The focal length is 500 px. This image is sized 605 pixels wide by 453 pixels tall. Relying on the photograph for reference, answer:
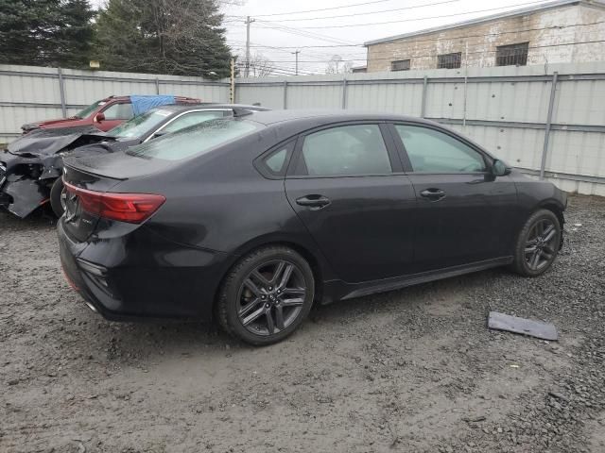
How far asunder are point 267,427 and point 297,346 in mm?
915

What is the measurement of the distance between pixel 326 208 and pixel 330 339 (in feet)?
3.14

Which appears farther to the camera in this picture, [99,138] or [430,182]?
[99,138]

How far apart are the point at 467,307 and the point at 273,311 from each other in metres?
1.78

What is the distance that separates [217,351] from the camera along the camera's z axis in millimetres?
3422

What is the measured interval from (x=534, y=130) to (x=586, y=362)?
25.1 ft

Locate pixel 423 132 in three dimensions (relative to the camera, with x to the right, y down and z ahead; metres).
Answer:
(1.00, -0.78, 4.18)

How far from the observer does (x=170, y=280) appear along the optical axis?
3059 mm

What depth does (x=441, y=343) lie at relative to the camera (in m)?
3.63

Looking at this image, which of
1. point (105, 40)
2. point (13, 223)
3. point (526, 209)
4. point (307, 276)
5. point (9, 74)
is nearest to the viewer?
point (307, 276)

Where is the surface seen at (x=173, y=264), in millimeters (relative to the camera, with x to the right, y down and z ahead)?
(-779, 231, 3041)

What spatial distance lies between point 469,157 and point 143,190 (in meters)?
2.81

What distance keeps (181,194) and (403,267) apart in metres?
1.87

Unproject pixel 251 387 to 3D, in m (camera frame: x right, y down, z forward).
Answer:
(-0.30, 0.97, 3.02)

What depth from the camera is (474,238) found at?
4.32 m

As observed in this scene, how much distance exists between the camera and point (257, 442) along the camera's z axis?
2535 mm

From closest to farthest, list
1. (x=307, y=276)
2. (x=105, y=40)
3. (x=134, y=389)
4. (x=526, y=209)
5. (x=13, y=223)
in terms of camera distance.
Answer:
1. (x=134, y=389)
2. (x=307, y=276)
3. (x=526, y=209)
4. (x=13, y=223)
5. (x=105, y=40)

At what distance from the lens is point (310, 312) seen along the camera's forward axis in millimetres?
4074

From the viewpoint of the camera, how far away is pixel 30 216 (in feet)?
22.7

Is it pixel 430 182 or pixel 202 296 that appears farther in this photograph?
pixel 430 182

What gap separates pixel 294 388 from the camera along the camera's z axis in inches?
119

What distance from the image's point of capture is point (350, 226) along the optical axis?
12.0ft

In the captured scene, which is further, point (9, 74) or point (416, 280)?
point (9, 74)
